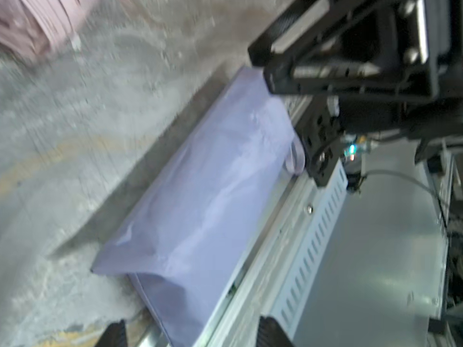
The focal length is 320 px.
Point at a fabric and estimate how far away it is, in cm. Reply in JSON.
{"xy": [179, 242], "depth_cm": 15.6}
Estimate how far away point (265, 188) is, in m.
0.214
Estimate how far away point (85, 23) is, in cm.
17.5
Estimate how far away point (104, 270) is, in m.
0.152
